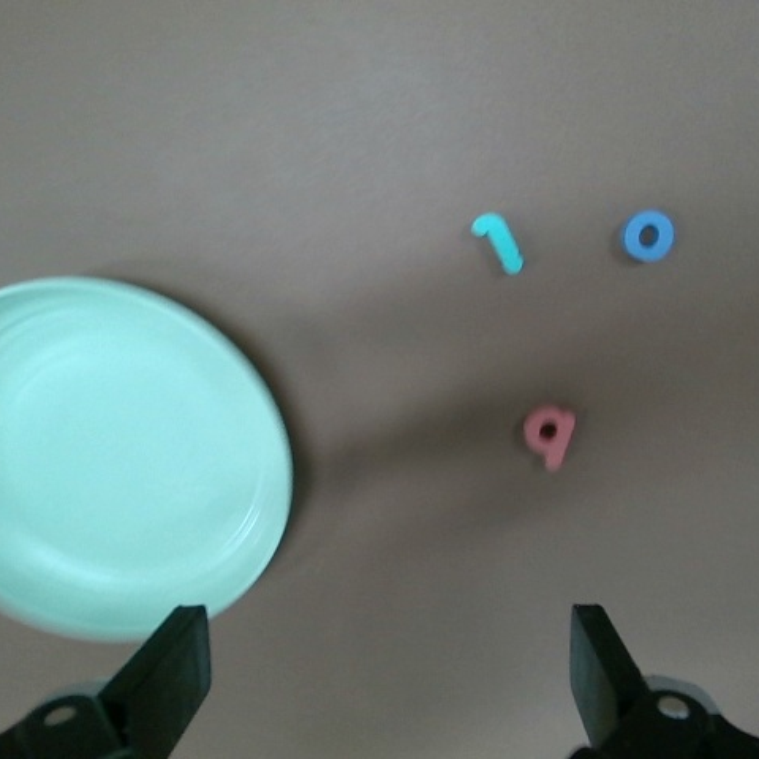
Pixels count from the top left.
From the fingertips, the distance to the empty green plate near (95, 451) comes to 0.238m.
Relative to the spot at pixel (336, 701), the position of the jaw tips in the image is higher.
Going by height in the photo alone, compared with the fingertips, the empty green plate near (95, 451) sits higher.
